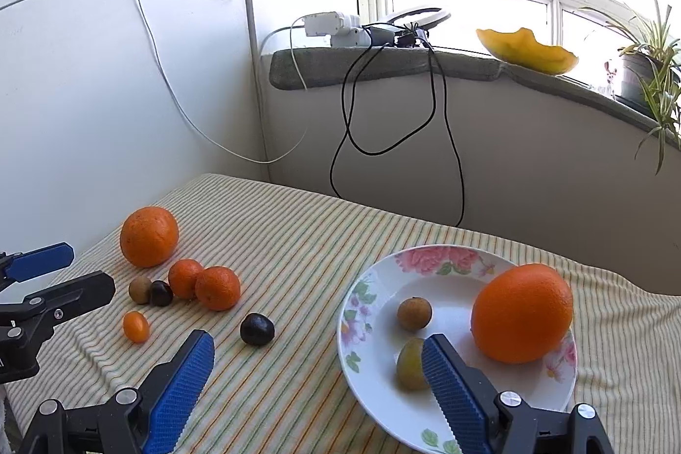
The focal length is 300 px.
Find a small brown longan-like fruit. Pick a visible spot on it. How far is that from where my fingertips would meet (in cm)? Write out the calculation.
Where the fingertips would meet: at (318, 338), depth ≈ 12.9 cm
Small brown longan-like fruit: at (415, 311), depth ≈ 19.8 cm
Forward = object depth − fingertip depth = 19.8 − 12.9 = 6.9 cm
Right of the fingertips ≈ 6.8 cm
Down from the fingertips ≈ 0.2 cm
Distance = √(forward² + right² + down²) = √(6.9² + 6.8² + 0.2²) = 9.7 cm
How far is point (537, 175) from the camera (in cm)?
36.6
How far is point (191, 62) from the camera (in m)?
0.395
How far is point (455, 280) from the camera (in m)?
0.228
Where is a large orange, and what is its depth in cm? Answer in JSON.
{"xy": [521, 316], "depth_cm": 14.5}
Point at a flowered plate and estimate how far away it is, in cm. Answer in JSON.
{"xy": [442, 274], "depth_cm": 23.1}
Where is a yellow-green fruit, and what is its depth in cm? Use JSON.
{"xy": [410, 375], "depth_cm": 16.4}
